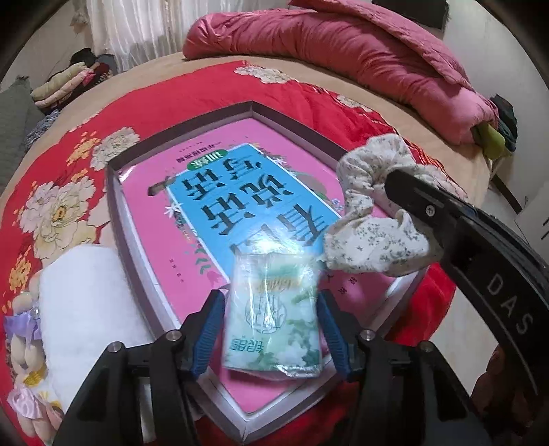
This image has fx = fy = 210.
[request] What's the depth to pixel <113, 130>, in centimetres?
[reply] 29.6cm
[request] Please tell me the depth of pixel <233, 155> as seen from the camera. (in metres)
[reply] 0.227m
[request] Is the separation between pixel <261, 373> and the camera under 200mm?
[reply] yes
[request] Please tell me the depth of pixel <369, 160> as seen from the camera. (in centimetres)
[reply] 11.2cm
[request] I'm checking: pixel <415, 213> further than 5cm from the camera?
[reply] yes
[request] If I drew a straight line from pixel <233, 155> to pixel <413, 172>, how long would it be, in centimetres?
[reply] 19.0cm
